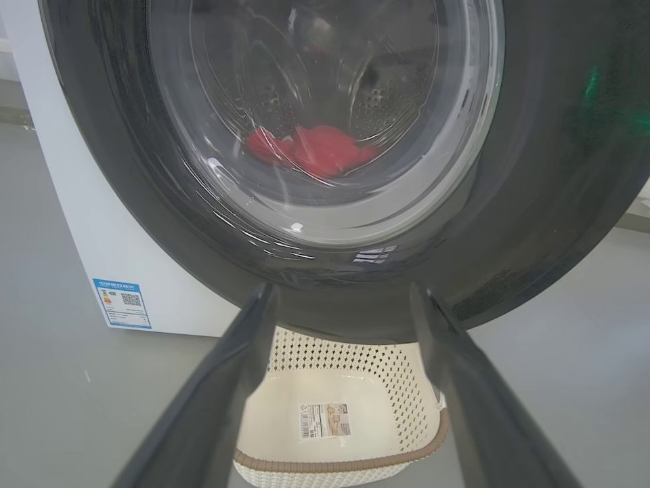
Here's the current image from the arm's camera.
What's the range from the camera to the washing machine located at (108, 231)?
44.5 centimeters

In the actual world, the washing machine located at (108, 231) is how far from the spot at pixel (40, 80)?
19.0 centimeters

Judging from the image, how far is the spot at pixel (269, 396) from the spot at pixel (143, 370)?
21.3 centimeters

